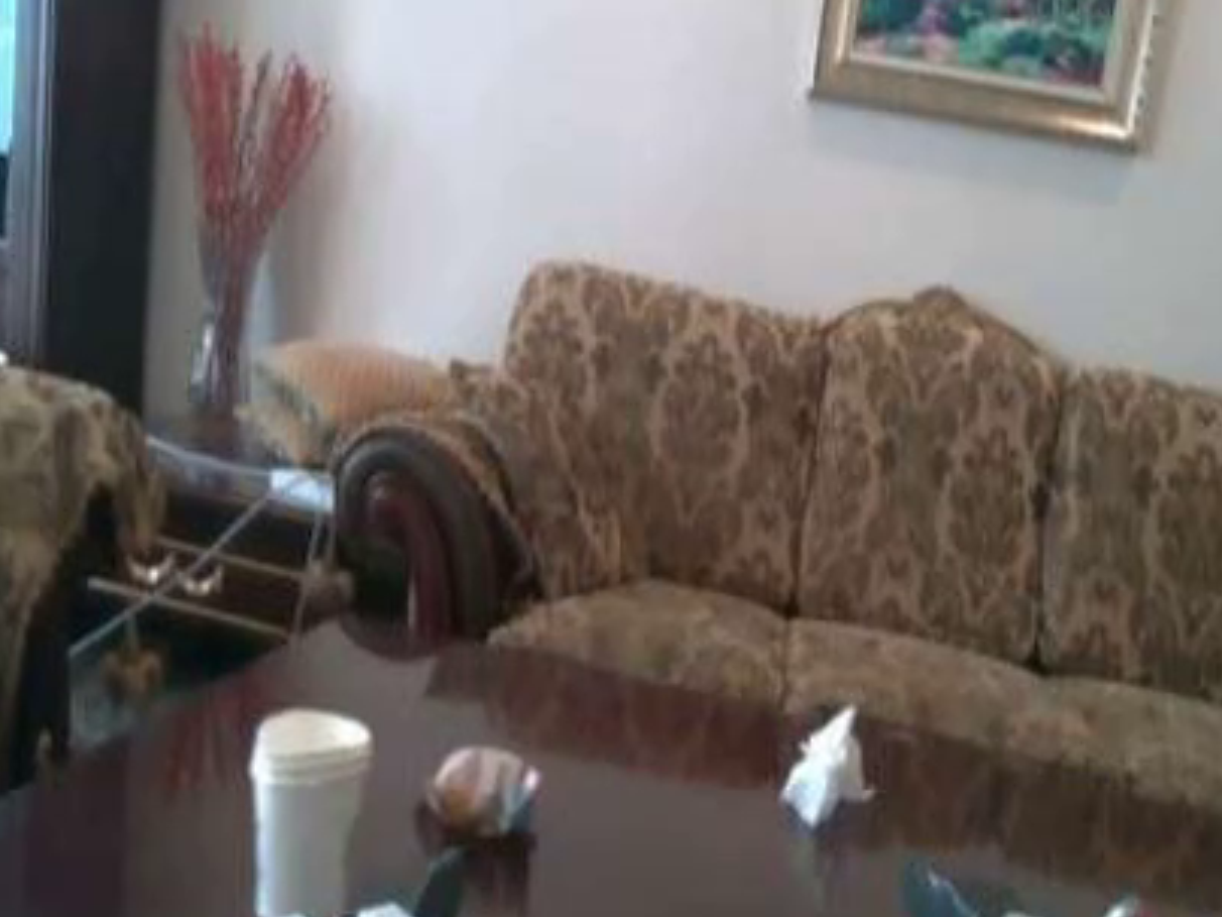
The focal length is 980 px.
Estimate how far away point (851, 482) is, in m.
2.199
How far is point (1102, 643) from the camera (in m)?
2.071
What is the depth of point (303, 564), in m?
1.886
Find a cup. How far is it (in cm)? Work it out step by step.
Location: (313, 797)
Opposite edges: (252, 815), (358, 815)
Size in the image = 358 - 252 = 106 px
Physical size ≈ 6.6 cm
Distance = focal length · physical size / size in the image = 980 · 6.6 / 106 = 61.0 cm
